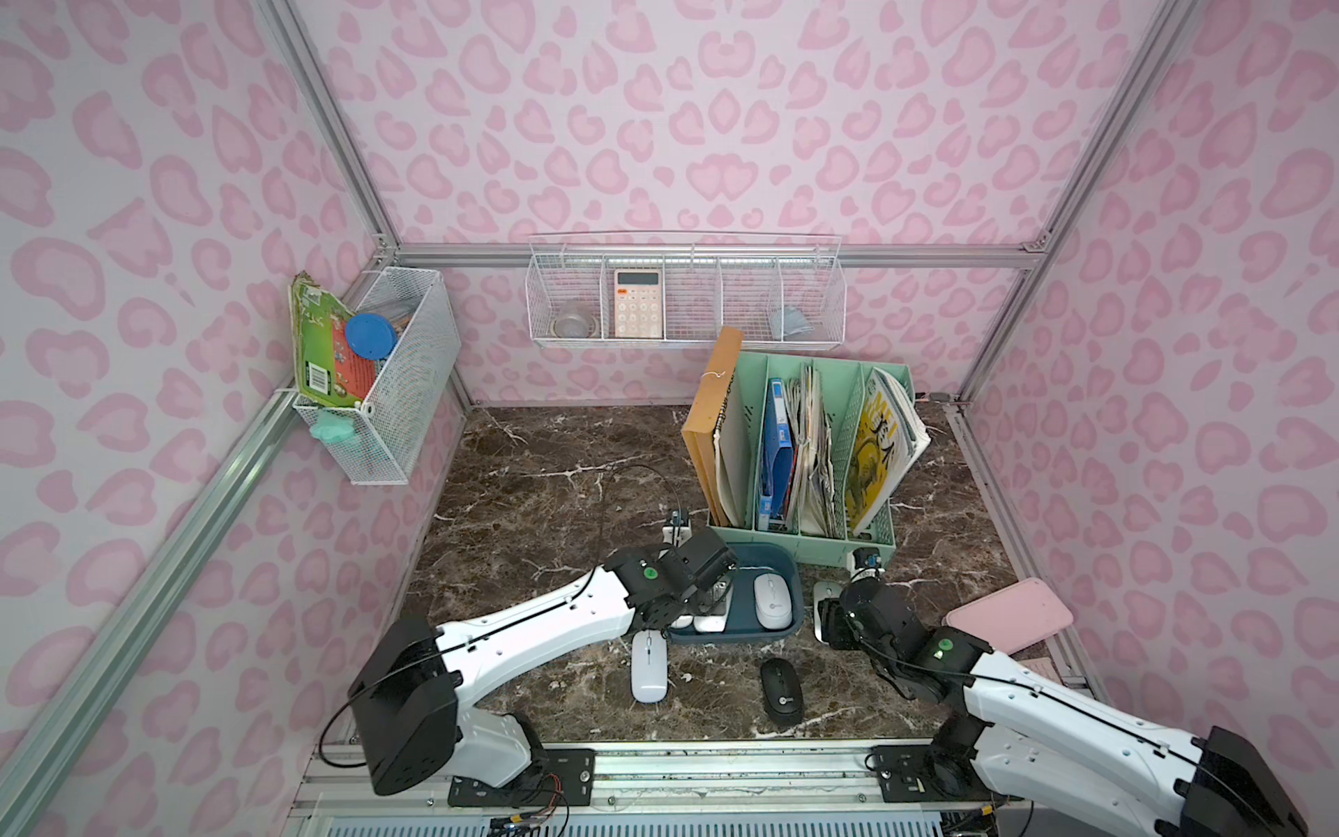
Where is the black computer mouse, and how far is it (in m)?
(782, 696), 0.794 m
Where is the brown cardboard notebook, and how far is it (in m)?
(699, 437), 0.743 m
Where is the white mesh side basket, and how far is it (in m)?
(381, 439), 0.737 m
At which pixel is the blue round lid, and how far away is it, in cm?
(371, 337), 76.1 cm
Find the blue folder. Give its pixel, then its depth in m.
(777, 457), 0.869 m
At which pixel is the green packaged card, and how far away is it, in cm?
(328, 370), 70.5 cm
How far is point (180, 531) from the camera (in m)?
0.563
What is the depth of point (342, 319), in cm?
77.3
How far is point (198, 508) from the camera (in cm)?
58.3
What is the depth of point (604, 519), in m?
1.032
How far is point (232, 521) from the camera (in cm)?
60.2
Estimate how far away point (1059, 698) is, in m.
0.509
